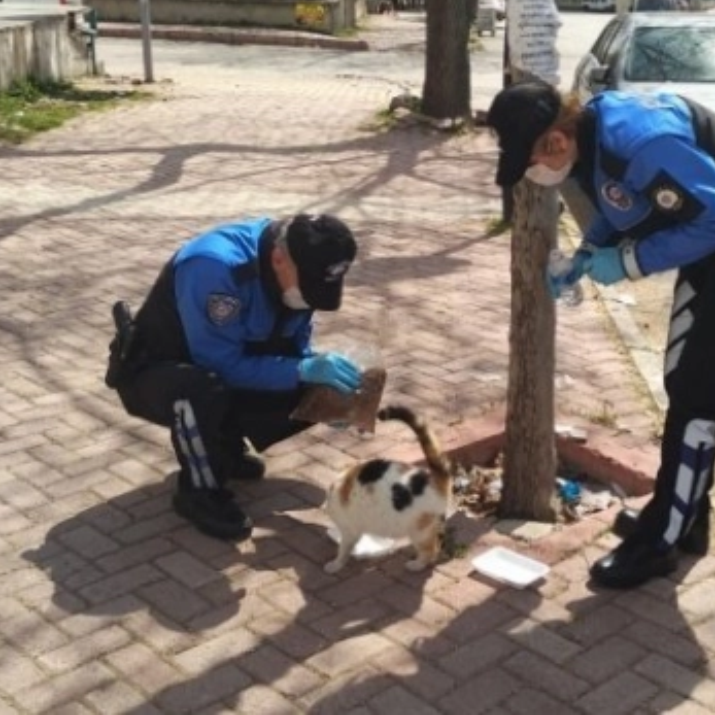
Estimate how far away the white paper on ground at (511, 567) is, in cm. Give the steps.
Opposite edges: (476, 555), (544, 580)
Actual size ≈ 22.2 cm
Apparent size = √((544 - 476)² + (580 - 555)²) = 72 px
Focal length ≈ 1150 px
Depth = focal length · actual size / apparent size = 1150 · 22.2 / 72 = 354.6 cm
